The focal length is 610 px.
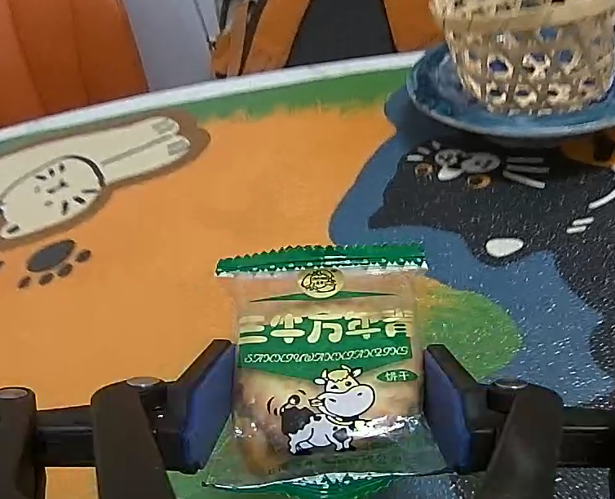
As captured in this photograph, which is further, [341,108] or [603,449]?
[341,108]

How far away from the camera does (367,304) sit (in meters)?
0.142

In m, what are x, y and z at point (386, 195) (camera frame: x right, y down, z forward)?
(0.042, -0.029, 0.324)

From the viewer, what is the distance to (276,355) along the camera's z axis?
0.440 feet

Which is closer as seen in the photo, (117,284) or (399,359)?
(399,359)

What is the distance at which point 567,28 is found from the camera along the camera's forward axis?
26.7cm

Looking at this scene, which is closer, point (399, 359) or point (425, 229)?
point (399, 359)

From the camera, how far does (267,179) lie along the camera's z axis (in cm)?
36.8

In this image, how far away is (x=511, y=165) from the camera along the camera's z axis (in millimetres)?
315

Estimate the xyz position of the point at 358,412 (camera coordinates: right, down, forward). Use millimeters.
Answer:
(10, 34, 123)

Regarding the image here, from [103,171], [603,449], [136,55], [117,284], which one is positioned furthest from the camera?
[136,55]

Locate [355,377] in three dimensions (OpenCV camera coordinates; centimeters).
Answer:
(1.0, 2.7, 12.8)

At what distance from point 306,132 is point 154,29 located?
0.835m

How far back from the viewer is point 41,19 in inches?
39.26

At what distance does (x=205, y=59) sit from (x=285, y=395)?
1.102m

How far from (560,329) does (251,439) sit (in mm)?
148

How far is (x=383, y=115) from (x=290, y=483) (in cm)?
31.2

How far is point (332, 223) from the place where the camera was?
1.038 ft

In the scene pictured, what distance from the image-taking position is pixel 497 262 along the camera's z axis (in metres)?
0.262

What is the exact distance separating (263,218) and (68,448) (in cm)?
25.3

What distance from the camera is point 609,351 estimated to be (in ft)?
0.682

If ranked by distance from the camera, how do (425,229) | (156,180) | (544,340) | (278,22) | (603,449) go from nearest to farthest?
(603,449)
(544,340)
(425,229)
(156,180)
(278,22)

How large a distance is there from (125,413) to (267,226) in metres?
0.246
